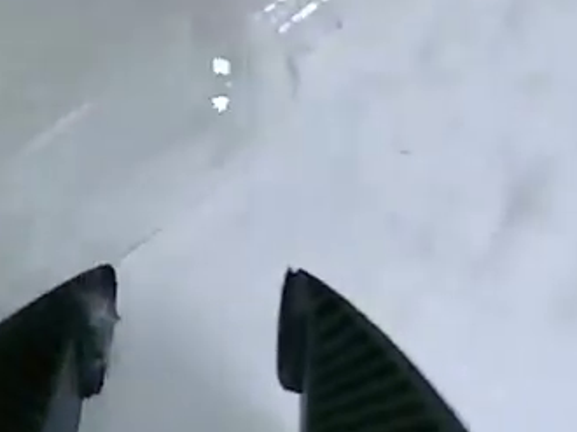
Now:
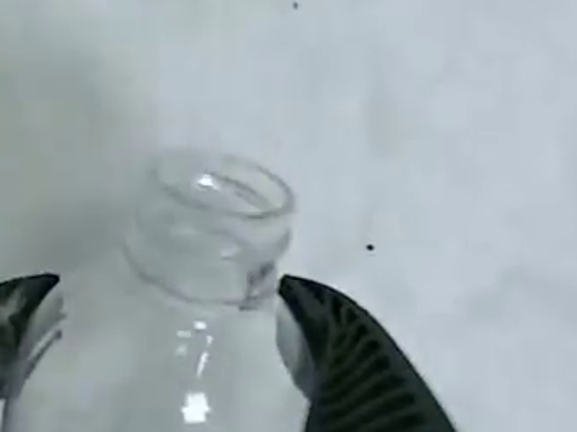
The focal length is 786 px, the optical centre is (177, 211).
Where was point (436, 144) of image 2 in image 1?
out of view
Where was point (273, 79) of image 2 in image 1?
out of view
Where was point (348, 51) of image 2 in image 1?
out of view
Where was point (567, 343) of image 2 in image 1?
out of view
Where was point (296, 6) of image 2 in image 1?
out of view
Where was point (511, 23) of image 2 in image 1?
out of view
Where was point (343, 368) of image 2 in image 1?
on the gripper
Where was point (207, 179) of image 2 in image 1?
out of view
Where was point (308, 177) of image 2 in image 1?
out of view
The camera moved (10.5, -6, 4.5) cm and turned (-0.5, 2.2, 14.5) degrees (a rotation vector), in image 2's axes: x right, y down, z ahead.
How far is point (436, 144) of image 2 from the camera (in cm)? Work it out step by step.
Match in image 1: out of view, so can't triangulate
Depth: about 13.2 cm
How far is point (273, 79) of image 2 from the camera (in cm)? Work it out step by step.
Match in image 1: out of view, so can't triangulate
Depth: about 12.9 cm
